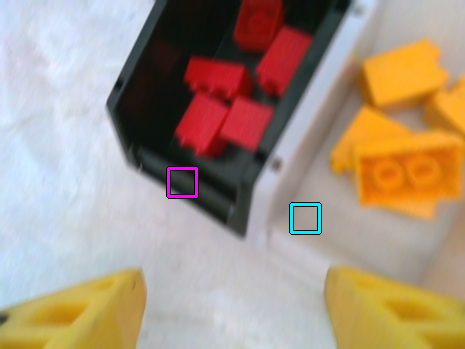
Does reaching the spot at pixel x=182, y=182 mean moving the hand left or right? Left.
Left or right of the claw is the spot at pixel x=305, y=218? Right.
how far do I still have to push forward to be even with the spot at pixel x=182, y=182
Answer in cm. 11.9 cm.
